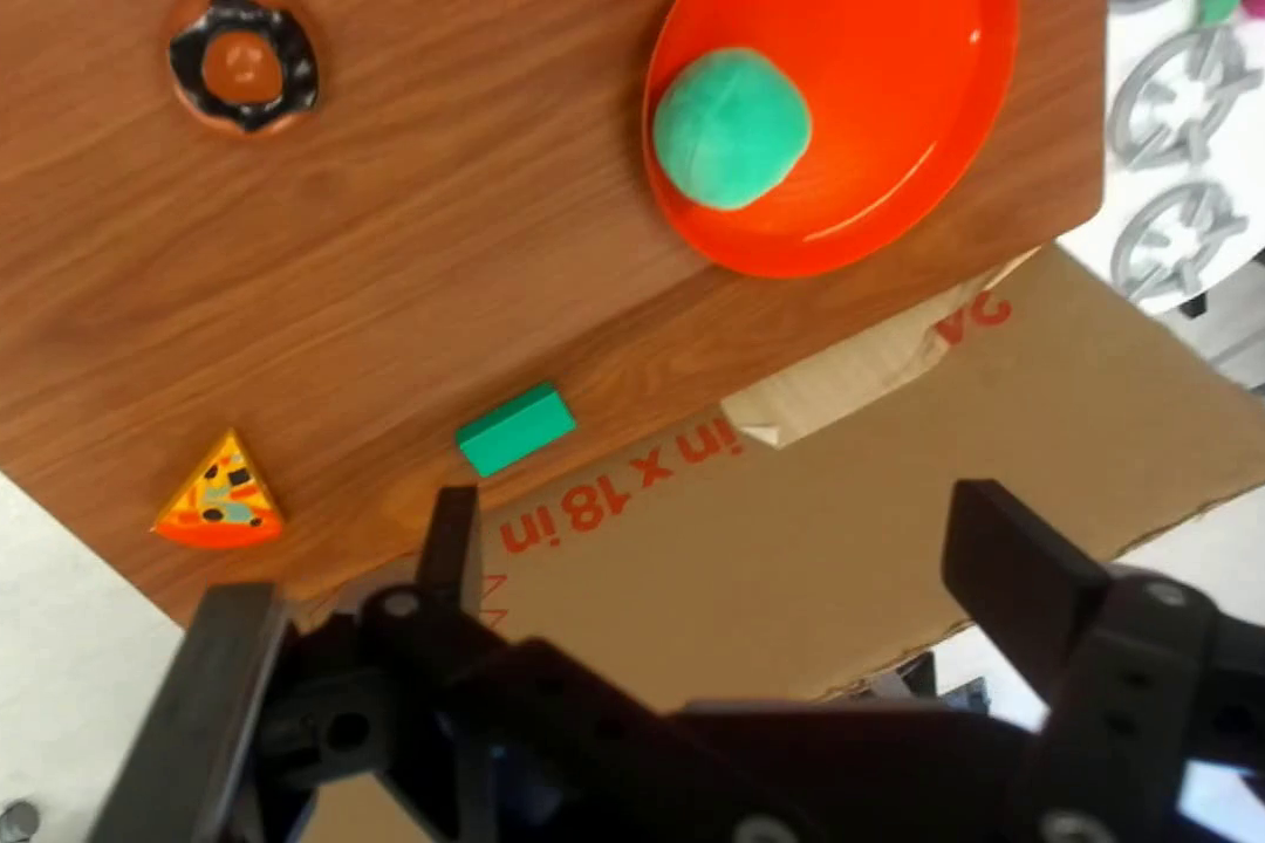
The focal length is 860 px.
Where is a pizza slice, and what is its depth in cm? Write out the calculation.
Pixel: (223, 501)
Edge pixels: (190, 478), (264, 540)
Span in pixels = √((264 − 190)² + (540 − 478)²) = 97 px
Physical span ≈ 5.1 cm
Depth = focal length × physical span / span in pixels = 860 × 5.1 / 97 = 45.2 cm
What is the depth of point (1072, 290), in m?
0.479
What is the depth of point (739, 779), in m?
0.077
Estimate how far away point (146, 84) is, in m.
0.336
